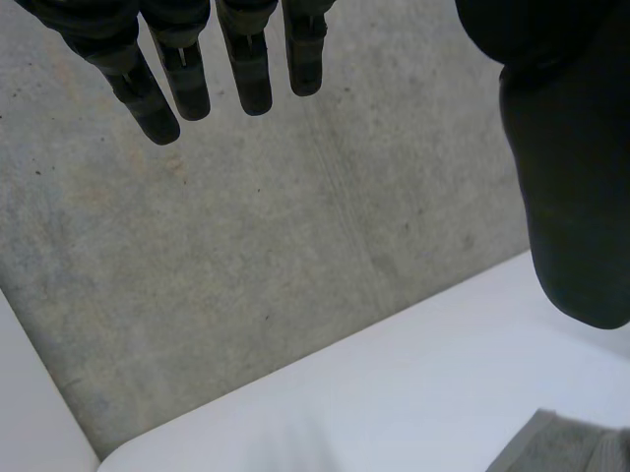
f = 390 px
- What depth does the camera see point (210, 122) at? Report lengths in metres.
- 0.643 metres
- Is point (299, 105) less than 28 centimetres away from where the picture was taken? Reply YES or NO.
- NO
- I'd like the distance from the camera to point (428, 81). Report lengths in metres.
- 0.717 metres
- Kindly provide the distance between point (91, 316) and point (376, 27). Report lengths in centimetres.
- 70.1 centimetres
